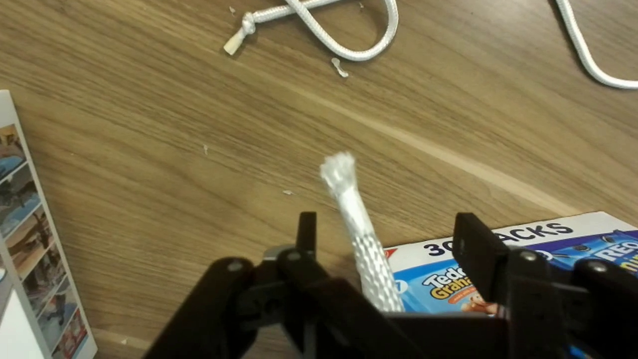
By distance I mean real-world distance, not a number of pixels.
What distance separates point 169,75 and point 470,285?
0.263 m

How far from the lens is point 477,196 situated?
12.88 inches

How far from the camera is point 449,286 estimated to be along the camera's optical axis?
0.269 m

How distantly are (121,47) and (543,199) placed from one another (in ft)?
1.202

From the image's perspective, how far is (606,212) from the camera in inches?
13.83

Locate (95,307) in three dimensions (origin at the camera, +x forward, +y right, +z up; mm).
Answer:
(317, -195, -109)

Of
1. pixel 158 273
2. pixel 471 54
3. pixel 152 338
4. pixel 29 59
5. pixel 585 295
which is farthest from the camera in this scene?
pixel 152 338

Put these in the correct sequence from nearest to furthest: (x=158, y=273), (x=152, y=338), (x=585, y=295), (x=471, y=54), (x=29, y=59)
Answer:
(x=585, y=295) → (x=29, y=59) → (x=471, y=54) → (x=158, y=273) → (x=152, y=338)

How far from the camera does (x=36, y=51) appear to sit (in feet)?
0.782

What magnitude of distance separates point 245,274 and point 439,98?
0.233 metres

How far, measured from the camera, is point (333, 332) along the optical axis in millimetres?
84

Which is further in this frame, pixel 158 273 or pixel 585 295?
pixel 158 273

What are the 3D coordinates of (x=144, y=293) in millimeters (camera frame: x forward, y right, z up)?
(319, -153, -97)

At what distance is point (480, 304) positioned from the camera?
24.8 centimetres

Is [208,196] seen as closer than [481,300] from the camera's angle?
No

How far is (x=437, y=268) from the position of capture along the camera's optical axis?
0.294m

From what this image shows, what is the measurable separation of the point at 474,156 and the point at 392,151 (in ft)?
0.242

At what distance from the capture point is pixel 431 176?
12.35 inches

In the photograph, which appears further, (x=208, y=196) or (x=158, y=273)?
(x=158, y=273)

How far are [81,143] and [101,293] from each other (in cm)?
13.4

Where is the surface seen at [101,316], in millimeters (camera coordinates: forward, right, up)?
(322, -192, -118)

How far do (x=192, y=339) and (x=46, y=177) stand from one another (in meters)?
0.256

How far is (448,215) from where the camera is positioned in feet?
1.084
